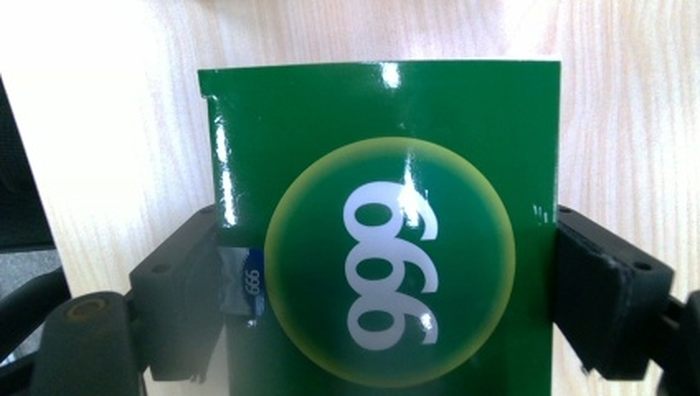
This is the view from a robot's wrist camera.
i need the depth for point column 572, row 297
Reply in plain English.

Close to 0.076 meters.

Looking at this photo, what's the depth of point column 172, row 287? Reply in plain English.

Its depth is about 0.064 meters.

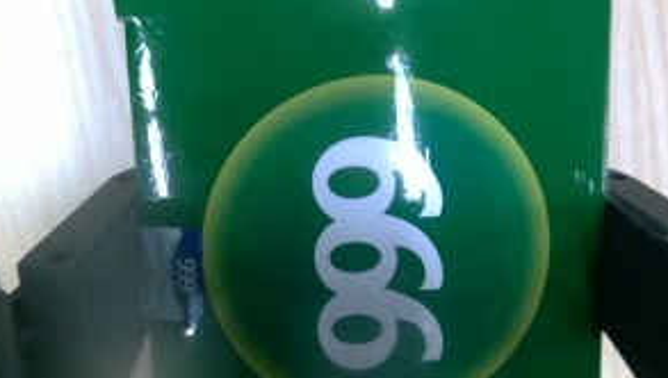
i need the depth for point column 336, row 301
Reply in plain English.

Close to 0.080 meters.

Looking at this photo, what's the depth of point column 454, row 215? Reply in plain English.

Its depth is about 0.078 meters.

